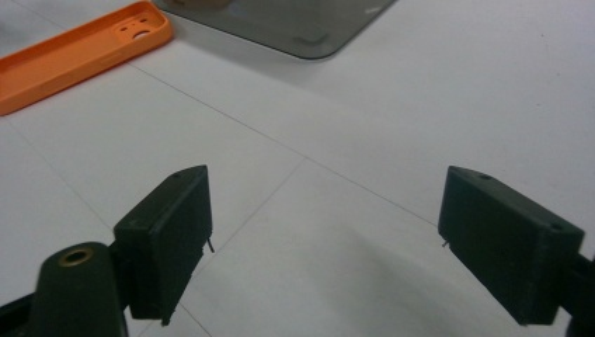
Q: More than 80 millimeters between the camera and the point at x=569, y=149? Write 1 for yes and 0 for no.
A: 1
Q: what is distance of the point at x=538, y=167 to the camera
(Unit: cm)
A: 14.9 centimeters
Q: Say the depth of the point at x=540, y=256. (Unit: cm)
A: 6.2 centimeters
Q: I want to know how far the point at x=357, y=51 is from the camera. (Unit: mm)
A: 224 millimeters
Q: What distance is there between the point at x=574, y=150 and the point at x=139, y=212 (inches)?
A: 7.7 inches
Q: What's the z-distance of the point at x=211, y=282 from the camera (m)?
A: 0.133 meters
